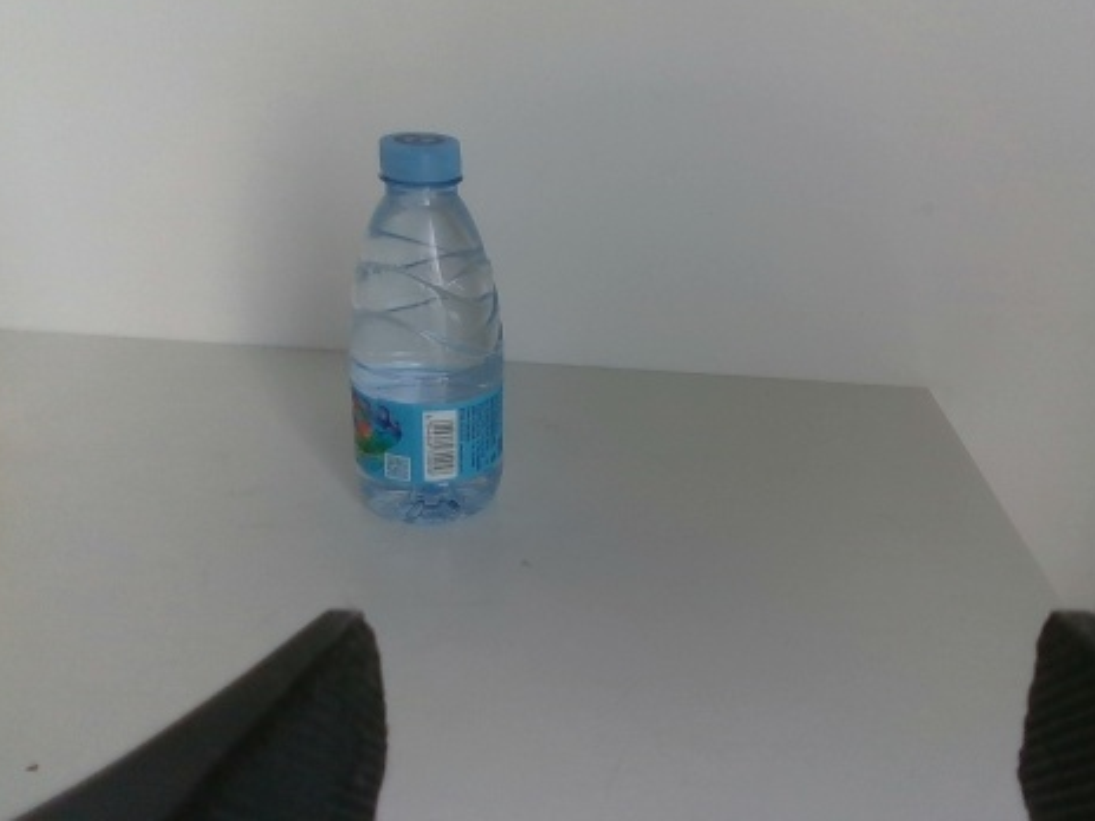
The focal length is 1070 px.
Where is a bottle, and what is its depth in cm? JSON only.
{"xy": [428, 336], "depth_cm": 46.0}
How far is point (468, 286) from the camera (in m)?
0.47
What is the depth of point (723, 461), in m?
0.57
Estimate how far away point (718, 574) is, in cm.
47.3
